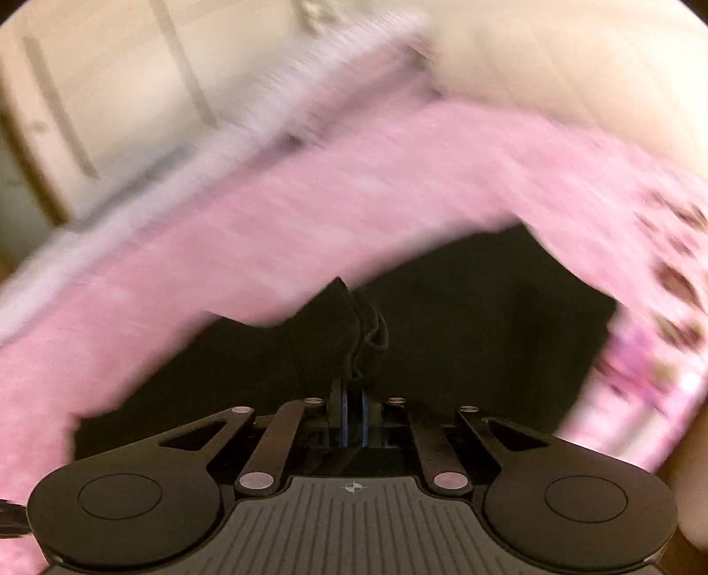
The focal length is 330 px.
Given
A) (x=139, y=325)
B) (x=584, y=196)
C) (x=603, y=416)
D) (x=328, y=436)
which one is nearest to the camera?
(x=328, y=436)

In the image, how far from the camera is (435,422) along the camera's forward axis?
3.26 inches

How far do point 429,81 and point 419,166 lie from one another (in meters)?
0.42

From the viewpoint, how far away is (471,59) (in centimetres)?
62.9

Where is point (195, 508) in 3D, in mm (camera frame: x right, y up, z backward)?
(-28, -35, -45)

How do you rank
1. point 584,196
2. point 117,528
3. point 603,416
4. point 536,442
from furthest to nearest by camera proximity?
point 584,196 → point 603,416 → point 536,442 → point 117,528

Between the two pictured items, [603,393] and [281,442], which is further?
[603,393]

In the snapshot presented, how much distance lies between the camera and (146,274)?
2.056 ft

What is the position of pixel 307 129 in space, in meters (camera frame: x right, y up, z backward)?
(-0.109, 0.415, -0.697)

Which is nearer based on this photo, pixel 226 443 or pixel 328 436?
pixel 226 443

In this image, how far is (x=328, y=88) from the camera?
0.64 metres

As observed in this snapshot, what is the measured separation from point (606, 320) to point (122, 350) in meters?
0.61

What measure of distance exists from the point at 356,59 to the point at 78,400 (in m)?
0.89

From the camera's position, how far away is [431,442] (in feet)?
0.23

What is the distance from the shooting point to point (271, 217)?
568mm

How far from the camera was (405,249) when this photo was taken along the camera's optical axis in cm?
36.4

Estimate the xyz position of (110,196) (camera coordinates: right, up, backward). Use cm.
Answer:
(-66.3, 29.7, -68.4)

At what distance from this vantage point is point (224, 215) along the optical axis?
68.4 cm

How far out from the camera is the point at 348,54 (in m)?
0.60

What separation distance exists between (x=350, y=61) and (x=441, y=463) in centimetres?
81.0

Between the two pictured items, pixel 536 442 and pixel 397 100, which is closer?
pixel 536 442

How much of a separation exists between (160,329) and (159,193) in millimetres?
448

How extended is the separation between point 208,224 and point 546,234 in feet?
2.19
